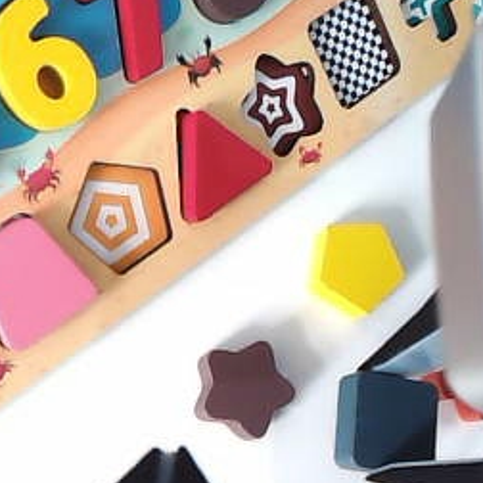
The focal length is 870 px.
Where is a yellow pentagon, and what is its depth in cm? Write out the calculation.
Location: (357, 265)
Opposite edges: (357, 225), (357, 315)
Span in the image = 315 - 225 = 90 px
True span ≈ 2.8 cm
Depth = focal length * true span / span in the image = 870 * 2.8 / 90 = 27.1 cm
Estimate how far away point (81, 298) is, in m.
0.228
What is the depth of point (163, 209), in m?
0.244
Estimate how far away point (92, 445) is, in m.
0.238
